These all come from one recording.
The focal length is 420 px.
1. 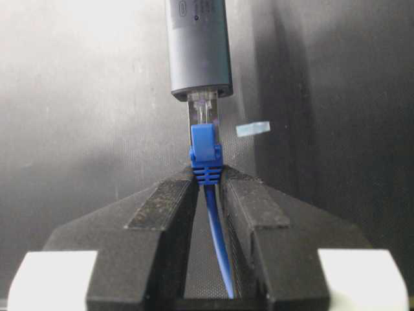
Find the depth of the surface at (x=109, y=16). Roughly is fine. It's 10 inches away.
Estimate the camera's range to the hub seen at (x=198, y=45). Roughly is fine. Around 6 inches.
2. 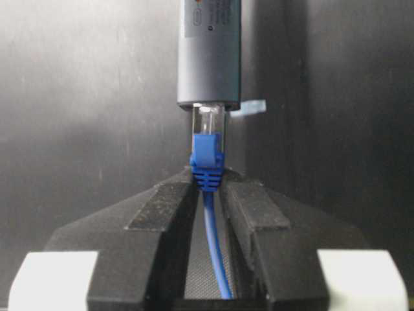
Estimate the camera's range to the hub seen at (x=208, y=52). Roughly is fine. Estimated at 6 inches.
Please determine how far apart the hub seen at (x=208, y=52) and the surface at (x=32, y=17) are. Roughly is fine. I'd say 6 inches.
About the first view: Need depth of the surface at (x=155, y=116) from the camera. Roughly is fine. It's about 9 inches away.
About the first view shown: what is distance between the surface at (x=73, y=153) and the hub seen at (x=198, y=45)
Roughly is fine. 5 inches or so.
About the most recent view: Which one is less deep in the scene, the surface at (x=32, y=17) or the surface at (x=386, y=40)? The surface at (x=386, y=40) is in front.
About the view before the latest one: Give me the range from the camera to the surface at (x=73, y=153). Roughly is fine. Depth: 10 inches.
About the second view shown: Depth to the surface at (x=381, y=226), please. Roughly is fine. Depth: 8 inches.
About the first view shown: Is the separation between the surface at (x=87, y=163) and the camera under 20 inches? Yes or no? Yes.
